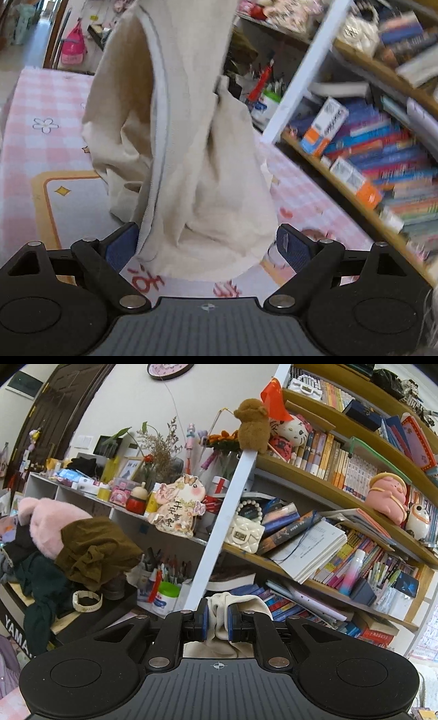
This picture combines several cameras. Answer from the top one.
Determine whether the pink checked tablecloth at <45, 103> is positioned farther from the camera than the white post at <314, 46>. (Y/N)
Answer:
N
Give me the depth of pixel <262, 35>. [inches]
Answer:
34 inches
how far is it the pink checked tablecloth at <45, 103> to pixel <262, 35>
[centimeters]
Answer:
82 centimeters
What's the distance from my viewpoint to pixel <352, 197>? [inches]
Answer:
20 inches
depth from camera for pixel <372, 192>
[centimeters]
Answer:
50 centimeters
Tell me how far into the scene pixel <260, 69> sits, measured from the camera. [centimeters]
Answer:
95 centimeters
